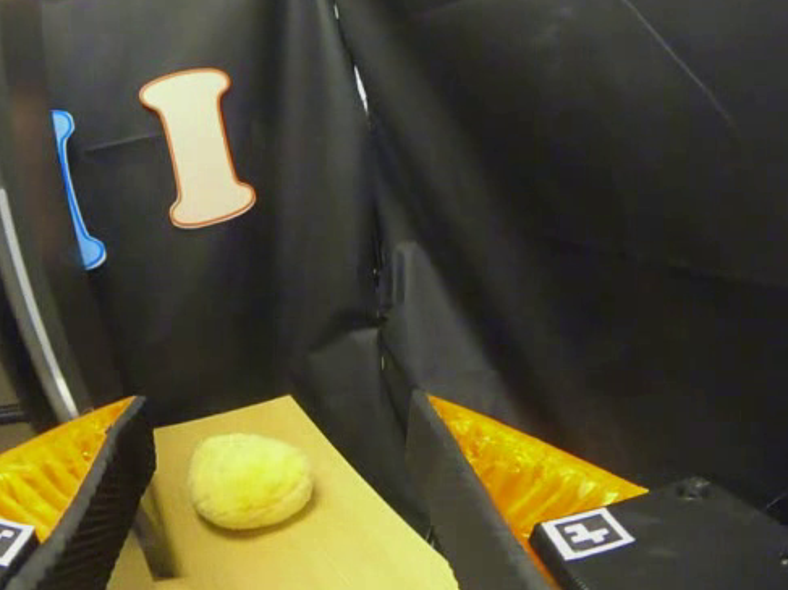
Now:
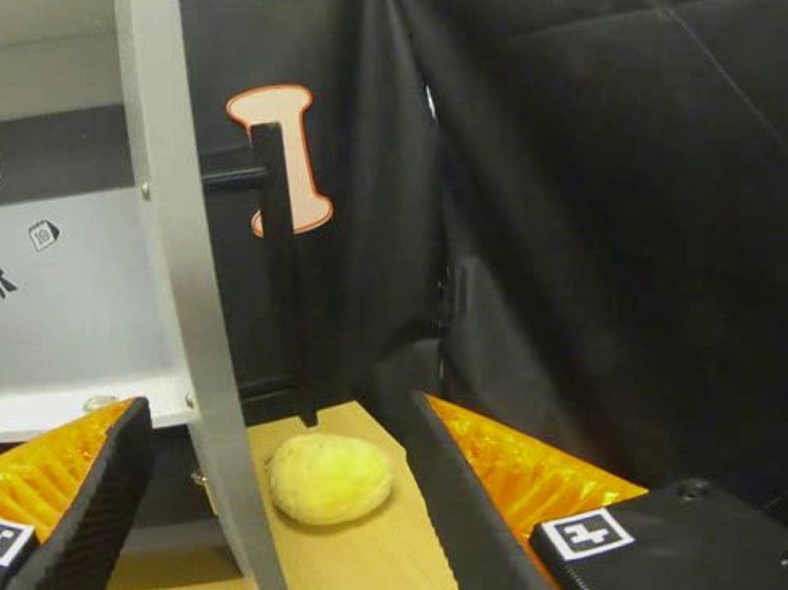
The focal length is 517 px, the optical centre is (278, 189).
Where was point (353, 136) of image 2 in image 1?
[278, 120]
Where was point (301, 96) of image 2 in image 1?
[218, 80]
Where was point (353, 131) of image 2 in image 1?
[278, 115]
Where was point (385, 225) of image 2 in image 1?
[314, 211]
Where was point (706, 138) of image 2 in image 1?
[644, 113]
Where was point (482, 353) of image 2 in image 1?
[424, 343]
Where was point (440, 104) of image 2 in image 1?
[369, 84]
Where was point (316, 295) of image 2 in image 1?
[243, 285]
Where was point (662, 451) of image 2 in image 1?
[614, 451]
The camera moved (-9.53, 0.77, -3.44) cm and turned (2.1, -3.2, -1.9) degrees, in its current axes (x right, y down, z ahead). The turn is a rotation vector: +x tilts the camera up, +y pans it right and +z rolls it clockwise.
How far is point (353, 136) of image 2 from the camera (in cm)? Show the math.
Same point in image 1: (278, 120)
Lens distortion: too large to triangulate
Depth ≈ 106.9 cm
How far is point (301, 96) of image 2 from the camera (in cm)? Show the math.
Same point in image 1: (218, 80)
Lens distortion: too large to triangulate
Depth ≈ 99.3 cm
